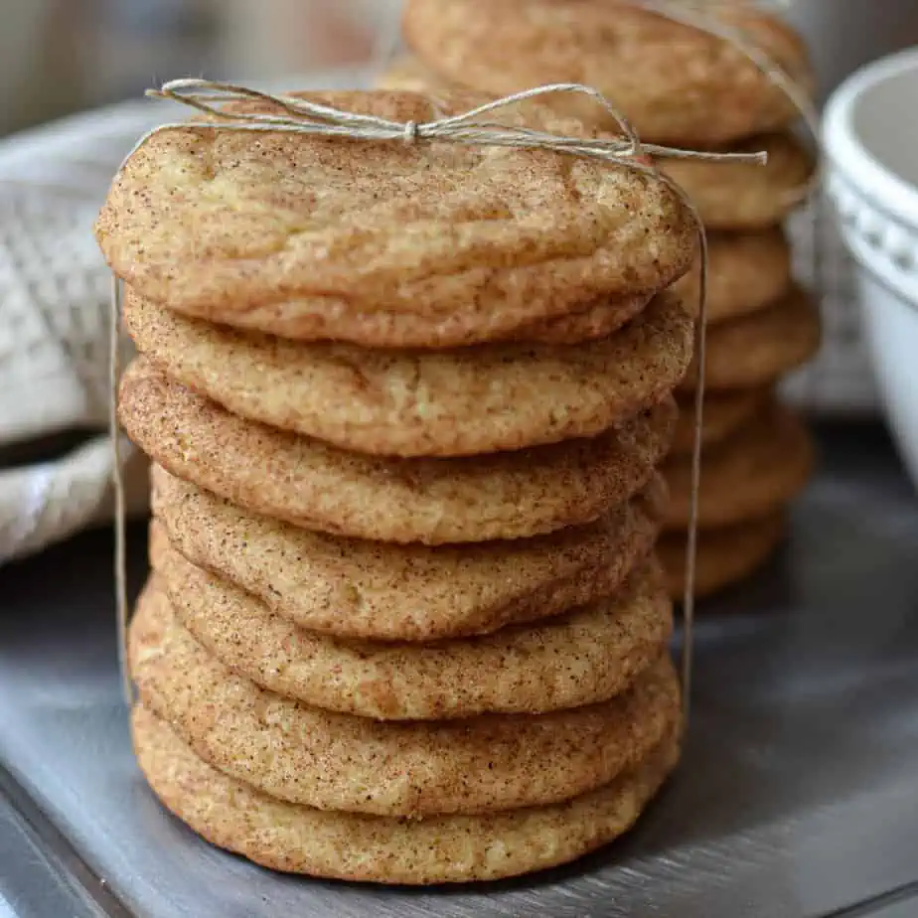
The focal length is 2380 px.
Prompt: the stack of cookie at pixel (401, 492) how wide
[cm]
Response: About 6.8 centimetres.

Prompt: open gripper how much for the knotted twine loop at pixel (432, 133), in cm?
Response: About 8.2 centimetres.

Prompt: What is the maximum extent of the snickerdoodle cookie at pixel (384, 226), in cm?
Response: About 7.8 centimetres.

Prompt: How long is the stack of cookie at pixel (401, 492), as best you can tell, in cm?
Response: About 10.8 centimetres.

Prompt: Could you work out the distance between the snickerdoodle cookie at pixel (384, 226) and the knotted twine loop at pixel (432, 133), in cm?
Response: About 2.8 centimetres.

